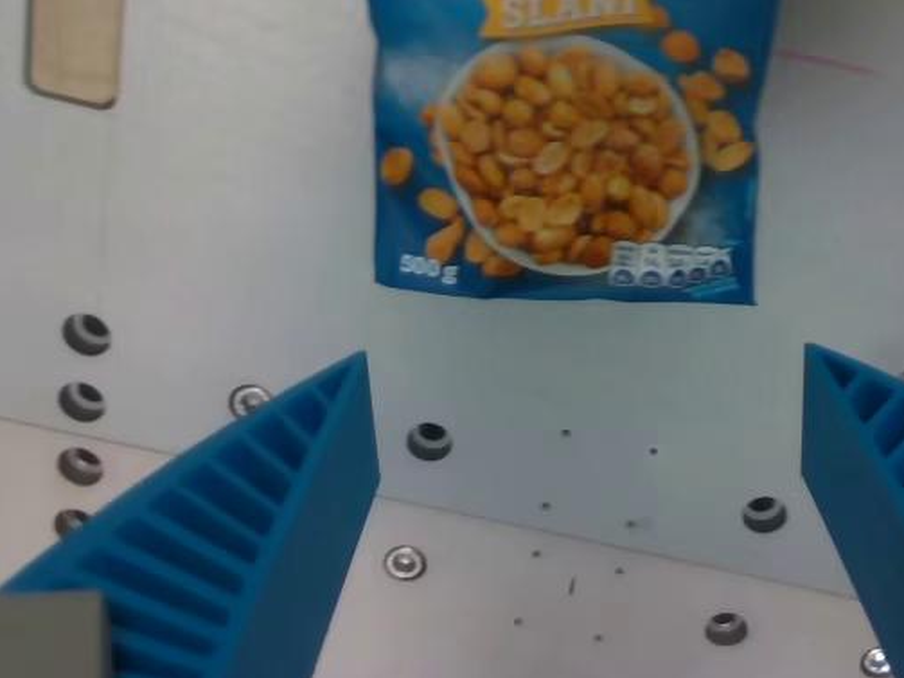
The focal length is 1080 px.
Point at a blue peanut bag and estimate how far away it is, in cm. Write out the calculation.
Position in the image: (574, 6)
Edge pixels: (376, 79), (764, 79)
Size in pixels = 764 − 376 = 388 px
Real size ≈ 12.7 cm
Distance = focal length × real size ÷ size in pixels = 1080 × 12.7 ÷ 388 = 35.4 cm
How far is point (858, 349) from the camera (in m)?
0.422
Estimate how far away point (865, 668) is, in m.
0.487
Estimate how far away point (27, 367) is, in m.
0.429
